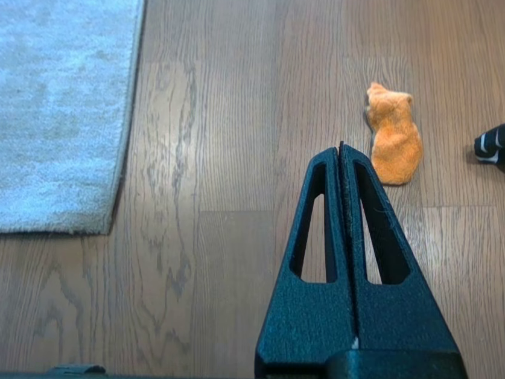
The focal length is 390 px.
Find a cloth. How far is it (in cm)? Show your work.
Pixel: (398, 148)
Opposite edges: (390, 91), (399, 184)
Span in pixels = sqrt((399 - 390)**2 + (184 - 91)**2) = 93 px
Physical span ~ 16.0 cm
Distance = focal length * physical span / span in pixels = 390 * 16.0 / 93 = 67.1 cm
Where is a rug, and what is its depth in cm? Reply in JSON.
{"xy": [31, 20], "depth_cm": 78.1}
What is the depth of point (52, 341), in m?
0.614
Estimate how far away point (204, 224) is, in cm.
66.2
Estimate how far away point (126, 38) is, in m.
0.766
